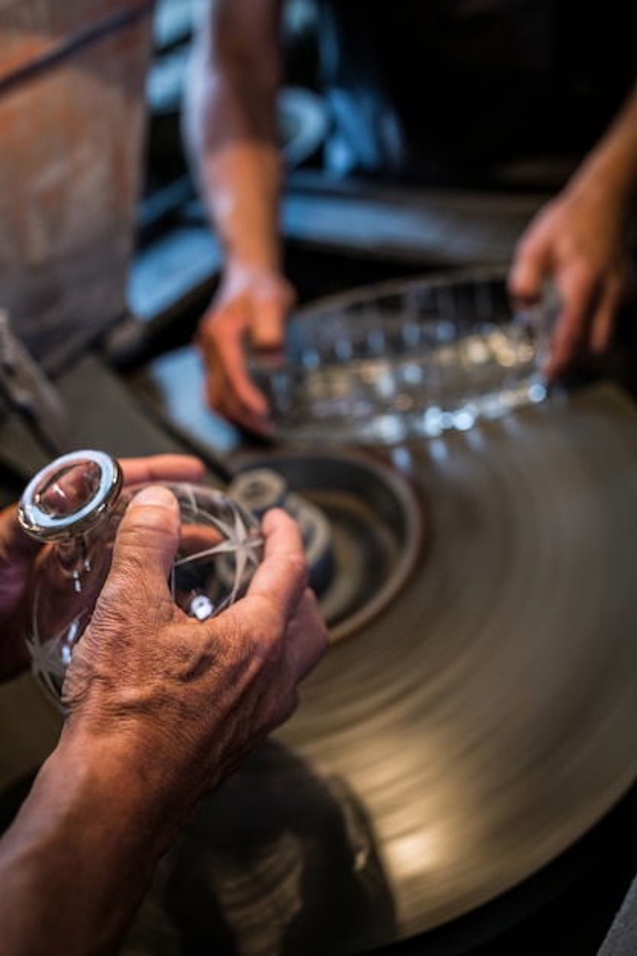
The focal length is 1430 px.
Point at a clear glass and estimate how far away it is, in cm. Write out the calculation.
Pixel: (407, 359)
Opposite edges: (263, 390), (550, 329)
Size in the image = √((550 − 263)² + (390 − 329)²) = 293 px
True size ≈ 27.0 cm
Distance = focal length × true size / size in the image = 1430 × 27.0 / 293 = 131.8 cm
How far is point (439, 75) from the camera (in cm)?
149.8
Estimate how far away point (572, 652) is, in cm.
101.1
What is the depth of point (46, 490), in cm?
80.3
